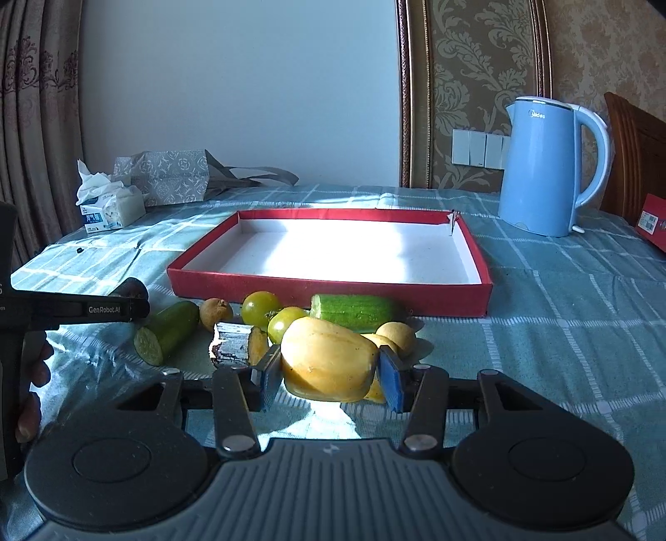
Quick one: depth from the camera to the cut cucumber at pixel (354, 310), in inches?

9.2 inches.

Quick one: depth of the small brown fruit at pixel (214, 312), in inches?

9.7 inches.

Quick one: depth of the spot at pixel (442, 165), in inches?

28.1 inches.

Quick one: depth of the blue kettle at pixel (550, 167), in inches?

15.5 inches.

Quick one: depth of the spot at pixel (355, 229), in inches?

16.8 inches.

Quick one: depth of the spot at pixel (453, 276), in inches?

12.6 inches.

